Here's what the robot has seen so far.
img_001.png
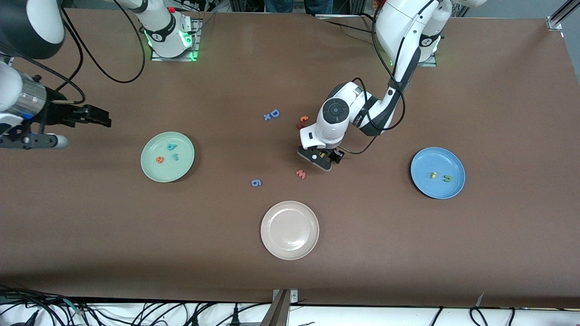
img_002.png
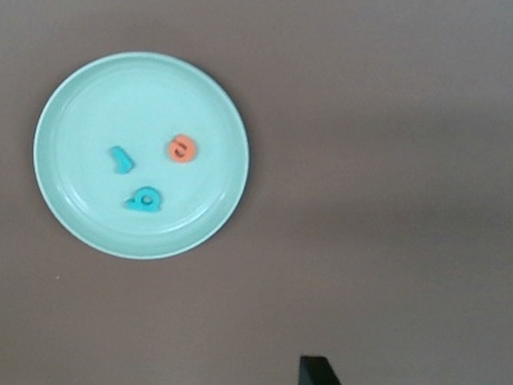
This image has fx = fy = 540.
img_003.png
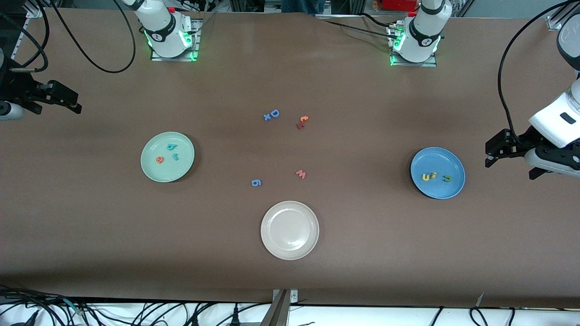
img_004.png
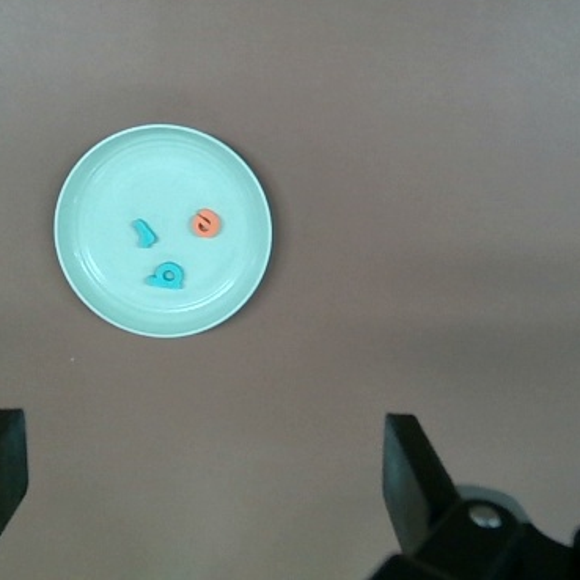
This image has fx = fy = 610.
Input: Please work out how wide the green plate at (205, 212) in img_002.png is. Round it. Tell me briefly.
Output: The green plate at (205, 212) in img_002.png is approximately 20 cm in width.
